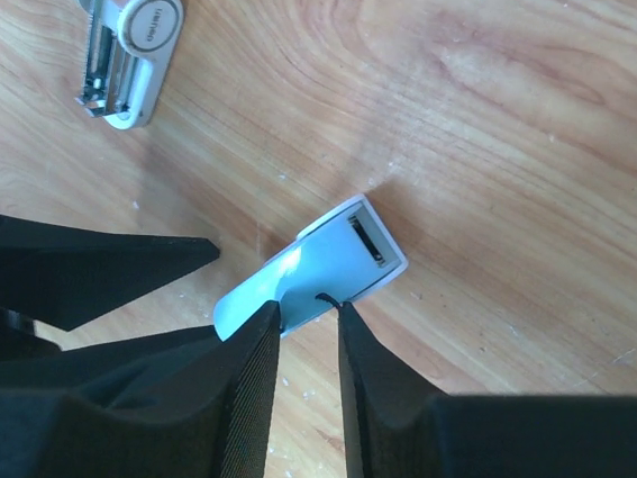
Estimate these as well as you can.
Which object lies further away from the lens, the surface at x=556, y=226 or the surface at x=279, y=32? surface at x=279, y=32
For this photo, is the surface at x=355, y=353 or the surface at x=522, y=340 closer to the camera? surface at x=355, y=353
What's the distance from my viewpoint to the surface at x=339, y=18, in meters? 0.147
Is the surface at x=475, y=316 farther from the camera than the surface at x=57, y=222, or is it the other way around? surface at x=57, y=222
